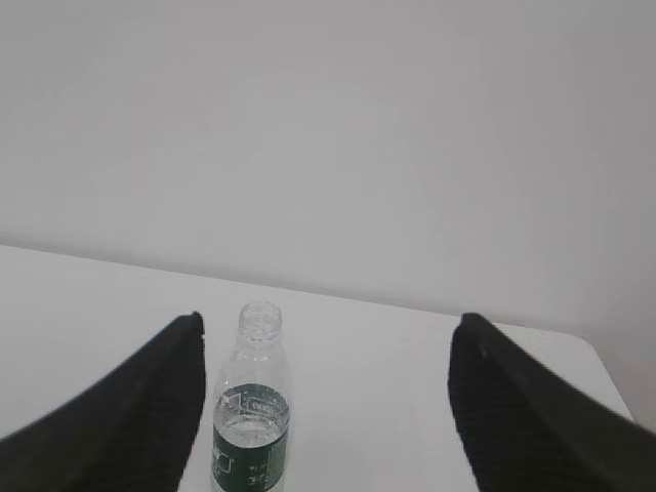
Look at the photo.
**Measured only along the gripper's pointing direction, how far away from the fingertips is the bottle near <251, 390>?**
7.0 inches

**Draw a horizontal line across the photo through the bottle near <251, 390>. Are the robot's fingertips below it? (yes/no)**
no

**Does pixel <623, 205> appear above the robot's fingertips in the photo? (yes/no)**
yes

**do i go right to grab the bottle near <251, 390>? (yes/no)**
no

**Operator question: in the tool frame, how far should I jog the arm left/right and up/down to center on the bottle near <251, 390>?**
left 1.9 inches / down 7.0 inches

